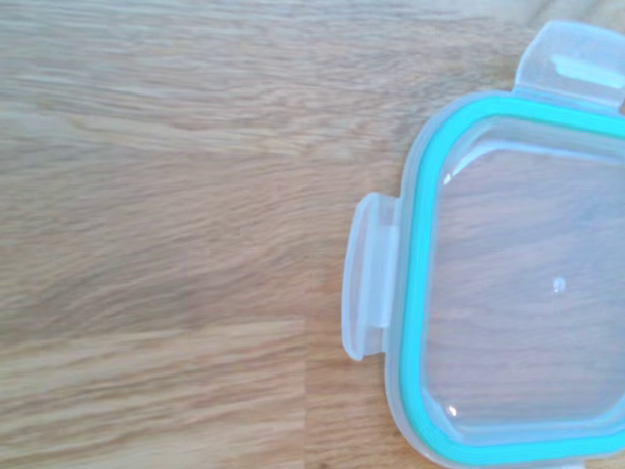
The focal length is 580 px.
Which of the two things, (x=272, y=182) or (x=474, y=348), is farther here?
(x=474, y=348)

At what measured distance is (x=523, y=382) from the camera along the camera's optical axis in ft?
0.700

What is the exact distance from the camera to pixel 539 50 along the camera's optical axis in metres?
0.212

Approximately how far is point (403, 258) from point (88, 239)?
3.62 inches

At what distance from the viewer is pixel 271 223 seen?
175 mm

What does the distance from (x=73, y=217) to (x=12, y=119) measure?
0.028 m

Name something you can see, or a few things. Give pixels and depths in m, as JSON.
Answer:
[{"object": "lid", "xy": [509, 294], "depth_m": 0.210}]

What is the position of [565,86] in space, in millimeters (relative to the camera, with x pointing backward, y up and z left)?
(-214, 55, -89)

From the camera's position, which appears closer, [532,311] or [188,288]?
[188,288]

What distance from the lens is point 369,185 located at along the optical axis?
0.188 meters

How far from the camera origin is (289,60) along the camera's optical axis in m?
0.177

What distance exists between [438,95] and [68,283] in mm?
129

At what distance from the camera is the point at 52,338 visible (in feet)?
0.502

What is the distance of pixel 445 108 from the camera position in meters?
0.194

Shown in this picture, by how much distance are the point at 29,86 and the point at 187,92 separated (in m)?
0.039

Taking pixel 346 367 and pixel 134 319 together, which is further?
pixel 346 367

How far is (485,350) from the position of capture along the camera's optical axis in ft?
0.677

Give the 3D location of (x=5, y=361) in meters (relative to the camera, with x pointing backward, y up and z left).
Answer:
(-0.149, -0.031, 0.080)
